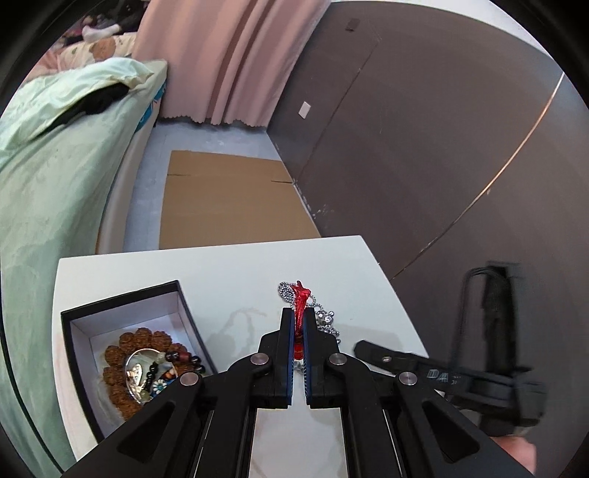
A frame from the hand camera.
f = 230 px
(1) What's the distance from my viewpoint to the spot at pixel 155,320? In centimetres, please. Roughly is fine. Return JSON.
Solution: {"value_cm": 17}
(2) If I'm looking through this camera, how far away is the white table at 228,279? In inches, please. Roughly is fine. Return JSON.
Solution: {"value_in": 9}
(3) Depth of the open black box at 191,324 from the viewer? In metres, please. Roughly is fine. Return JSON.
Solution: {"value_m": 0.14}
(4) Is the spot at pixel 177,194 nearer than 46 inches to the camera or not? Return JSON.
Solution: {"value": true}
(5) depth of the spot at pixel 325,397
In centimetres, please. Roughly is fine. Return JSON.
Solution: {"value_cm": 6}
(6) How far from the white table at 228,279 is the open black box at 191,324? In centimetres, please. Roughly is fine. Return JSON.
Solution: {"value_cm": 9}
